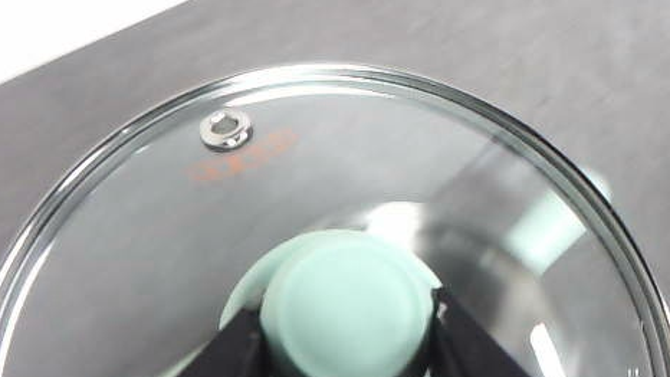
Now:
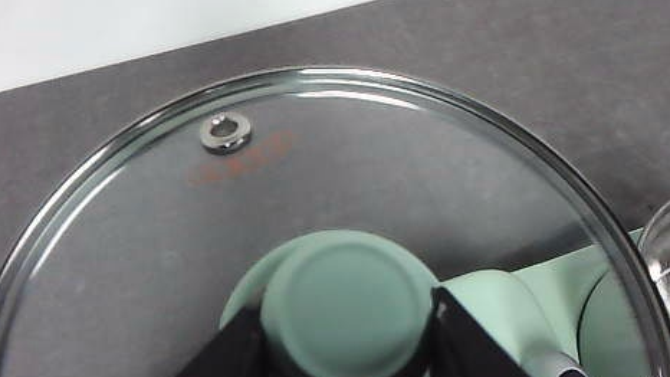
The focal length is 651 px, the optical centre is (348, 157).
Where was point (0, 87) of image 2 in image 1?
out of view
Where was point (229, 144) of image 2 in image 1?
moved
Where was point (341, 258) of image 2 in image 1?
moved
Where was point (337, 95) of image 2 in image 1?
moved
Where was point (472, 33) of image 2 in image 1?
[130, 92]
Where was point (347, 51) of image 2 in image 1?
out of view
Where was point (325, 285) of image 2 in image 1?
moved
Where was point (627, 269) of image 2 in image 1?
moved
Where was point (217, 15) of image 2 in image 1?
out of view
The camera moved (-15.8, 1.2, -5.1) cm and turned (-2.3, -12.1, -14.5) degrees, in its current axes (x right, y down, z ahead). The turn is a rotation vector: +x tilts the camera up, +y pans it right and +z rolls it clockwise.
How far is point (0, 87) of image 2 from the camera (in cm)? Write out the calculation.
Same point in image 1: out of view, so can't triangulate
Estimated depth ≈ 57.0 cm
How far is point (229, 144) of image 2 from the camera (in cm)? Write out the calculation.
Same point in image 1: it moved, so can't triangulate
Estimated depth ≈ 16.9 cm
